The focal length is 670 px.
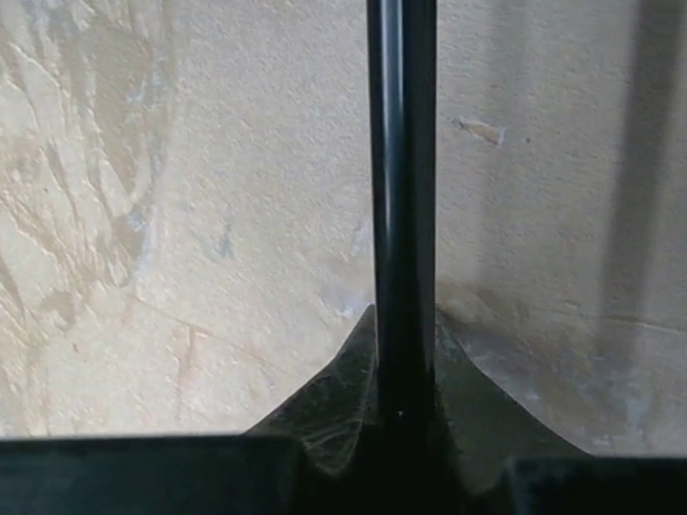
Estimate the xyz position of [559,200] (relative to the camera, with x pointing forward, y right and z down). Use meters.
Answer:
(0.127, 0.042, -0.011)

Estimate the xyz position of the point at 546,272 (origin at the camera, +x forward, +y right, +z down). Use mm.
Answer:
(134, 42, 3)

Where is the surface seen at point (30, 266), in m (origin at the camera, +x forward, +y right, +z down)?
(0.208, -0.091, 0.003)

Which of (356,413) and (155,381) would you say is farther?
(155,381)

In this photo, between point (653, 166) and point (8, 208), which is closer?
point (653, 166)

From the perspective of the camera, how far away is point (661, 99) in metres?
0.111

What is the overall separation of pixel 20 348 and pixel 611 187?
19.0 centimetres

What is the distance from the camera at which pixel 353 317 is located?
161 millimetres

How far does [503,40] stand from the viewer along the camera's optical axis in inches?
4.69

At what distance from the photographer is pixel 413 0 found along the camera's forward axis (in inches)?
3.12

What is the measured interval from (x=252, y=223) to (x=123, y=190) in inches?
1.53

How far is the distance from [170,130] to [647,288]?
0.368 ft

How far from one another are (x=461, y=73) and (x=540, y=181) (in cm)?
2.6

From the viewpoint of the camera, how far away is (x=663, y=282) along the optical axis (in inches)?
4.87

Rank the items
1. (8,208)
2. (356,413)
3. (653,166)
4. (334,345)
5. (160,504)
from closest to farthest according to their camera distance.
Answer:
(160,504) < (356,413) < (653,166) < (334,345) < (8,208)

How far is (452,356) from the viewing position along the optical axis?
12.4 centimetres

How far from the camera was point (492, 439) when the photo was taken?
84mm

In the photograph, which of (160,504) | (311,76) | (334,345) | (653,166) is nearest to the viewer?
(160,504)

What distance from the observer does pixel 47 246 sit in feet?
0.658

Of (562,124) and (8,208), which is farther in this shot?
(8,208)

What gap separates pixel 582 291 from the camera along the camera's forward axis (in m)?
0.132

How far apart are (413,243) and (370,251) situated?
62 mm

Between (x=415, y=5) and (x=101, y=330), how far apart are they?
0.157 meters
